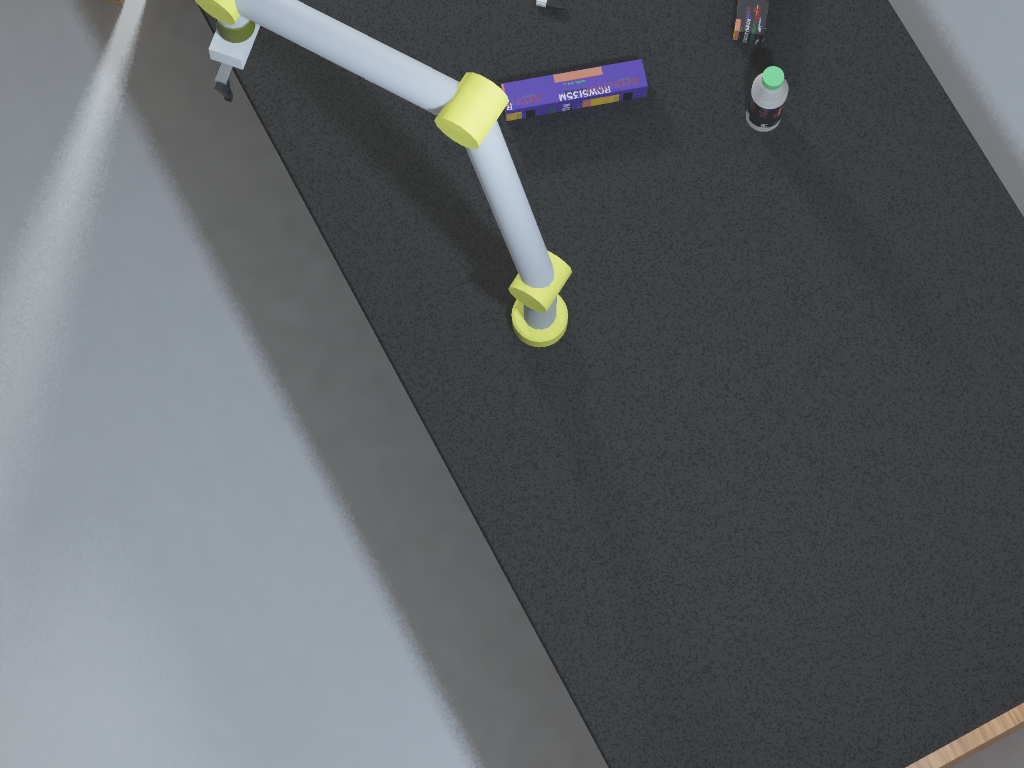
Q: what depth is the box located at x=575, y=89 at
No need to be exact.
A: roughly 3.4 m
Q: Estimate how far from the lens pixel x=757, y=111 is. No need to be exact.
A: roughly 3.3 m
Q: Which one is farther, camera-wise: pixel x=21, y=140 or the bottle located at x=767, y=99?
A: pixel x=21, y=140
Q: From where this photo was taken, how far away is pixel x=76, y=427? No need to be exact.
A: roughly 4.0 m
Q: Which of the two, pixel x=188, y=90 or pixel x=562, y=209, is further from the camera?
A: pixel x=188, y=90
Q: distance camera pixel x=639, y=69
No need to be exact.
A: roughly 3.4 m
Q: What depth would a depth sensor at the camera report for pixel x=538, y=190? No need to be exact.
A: roughly 3.4 m
